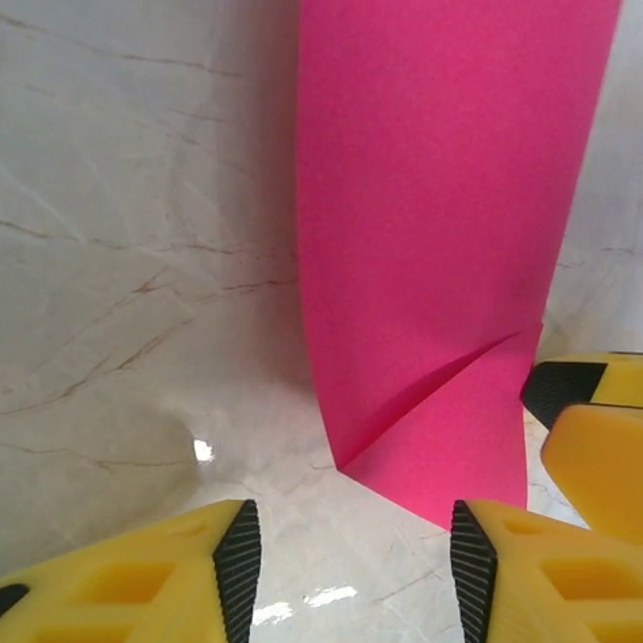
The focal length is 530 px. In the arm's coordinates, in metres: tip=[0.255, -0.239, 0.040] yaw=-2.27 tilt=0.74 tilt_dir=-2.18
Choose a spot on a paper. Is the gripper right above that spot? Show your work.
Paper: pixel (446, 111)
Going straight down, the gripper lands at: (277, 465)
Gap right in the picture ≈ 0.043 m
Gap up in the picture ≈ 0.067 m
Picture right, in the arm's axes = (cos(yaw), sin(yaw)) = (cos(-2.27), sin(-2.27)) = (-0.644, -0.765)
Picture up, in the arm's axes = (-sin(yaw), cos(yaw)) = (0.765, -0.644)
Move = gap right × picture right + gap up × picture up = 0.043 × (-0.644, -0.765) + 0.067 × (0.765, -0.644) = (0.024, -0.076) m
Target = tip + move = (0.255, -0.239) + (0.024, -0.076) = (0.279, -0.315) m
Length of the move = √(0.024² + (-0.076)²) = 0.080 m
Lined up (within 0.02 m)? 0.080 ≥ 0.02, so no
